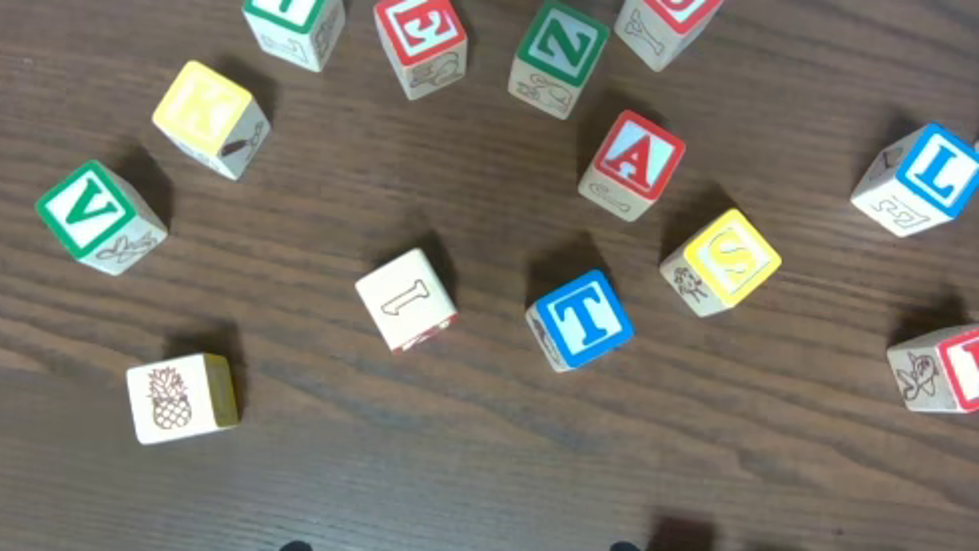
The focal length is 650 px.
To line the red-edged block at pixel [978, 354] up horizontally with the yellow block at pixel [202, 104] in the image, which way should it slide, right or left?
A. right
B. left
B
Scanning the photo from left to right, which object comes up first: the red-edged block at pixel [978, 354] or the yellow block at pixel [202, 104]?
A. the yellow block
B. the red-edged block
A
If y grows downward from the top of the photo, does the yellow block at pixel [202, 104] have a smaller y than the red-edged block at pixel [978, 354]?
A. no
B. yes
B
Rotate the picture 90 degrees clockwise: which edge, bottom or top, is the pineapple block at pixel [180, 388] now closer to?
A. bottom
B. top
B
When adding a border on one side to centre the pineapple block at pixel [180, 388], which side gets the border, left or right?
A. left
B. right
A
